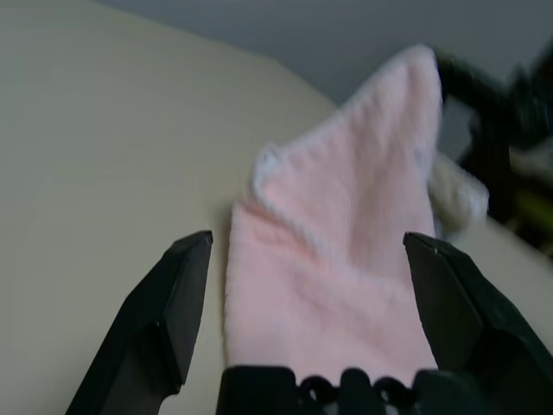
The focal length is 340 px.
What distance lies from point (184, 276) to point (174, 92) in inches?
21.38

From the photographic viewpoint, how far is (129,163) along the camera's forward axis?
353 mm

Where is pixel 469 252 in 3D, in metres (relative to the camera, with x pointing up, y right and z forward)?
(-0.061, 0.279, 0.487)

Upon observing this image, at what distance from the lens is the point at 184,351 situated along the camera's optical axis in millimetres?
87

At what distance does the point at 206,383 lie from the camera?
0.656ft

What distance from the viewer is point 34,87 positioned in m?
0.410

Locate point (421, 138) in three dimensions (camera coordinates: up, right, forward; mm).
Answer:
(63, 129, 300)

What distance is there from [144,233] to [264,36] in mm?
1186

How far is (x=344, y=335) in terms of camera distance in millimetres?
263

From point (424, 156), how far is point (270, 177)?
5.53 inches

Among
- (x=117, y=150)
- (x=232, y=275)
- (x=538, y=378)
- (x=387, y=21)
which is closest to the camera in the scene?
(x=538, y=378)

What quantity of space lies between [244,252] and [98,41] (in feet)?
1.962

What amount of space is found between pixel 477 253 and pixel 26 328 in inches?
20.96

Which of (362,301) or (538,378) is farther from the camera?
(362,301)

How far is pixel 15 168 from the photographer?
0.940ft

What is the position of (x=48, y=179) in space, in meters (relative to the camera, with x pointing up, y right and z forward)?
(0.026, -0.197, 0.291)

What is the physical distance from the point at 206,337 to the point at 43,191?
18.5 centimetres

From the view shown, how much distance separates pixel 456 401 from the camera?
0.054 meters

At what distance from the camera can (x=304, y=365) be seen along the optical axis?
22.6 cm

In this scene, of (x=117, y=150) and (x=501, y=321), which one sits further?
(x=117, y=150)

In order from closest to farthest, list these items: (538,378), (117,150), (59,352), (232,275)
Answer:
(538,378) < (59,352) < (232,275) < (117,150)

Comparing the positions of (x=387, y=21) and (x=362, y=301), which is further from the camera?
(x=387, y=21)

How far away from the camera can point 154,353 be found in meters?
0.076
